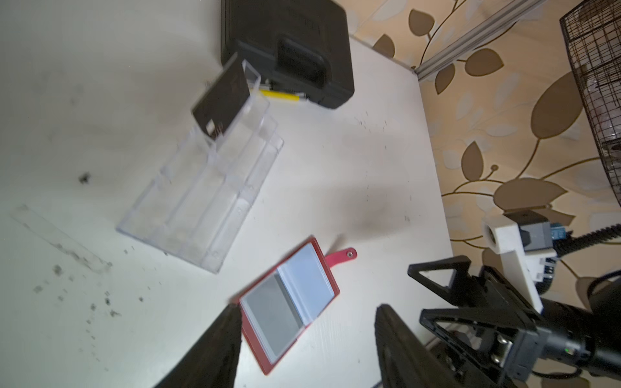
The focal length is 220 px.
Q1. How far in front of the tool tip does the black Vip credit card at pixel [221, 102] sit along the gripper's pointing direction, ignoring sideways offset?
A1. 17.5 cm

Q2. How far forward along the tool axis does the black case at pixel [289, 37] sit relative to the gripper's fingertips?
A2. 34.0 cm

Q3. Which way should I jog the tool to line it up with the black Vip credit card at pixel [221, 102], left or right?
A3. Left

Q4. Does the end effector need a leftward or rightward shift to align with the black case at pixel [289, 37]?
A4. Left

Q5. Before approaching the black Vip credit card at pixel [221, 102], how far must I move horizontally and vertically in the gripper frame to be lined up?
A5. 9.1 cm to the left; 6.5 cm up

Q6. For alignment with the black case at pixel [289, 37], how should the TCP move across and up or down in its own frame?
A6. 3.1 cm to the left; 13.9 cm up

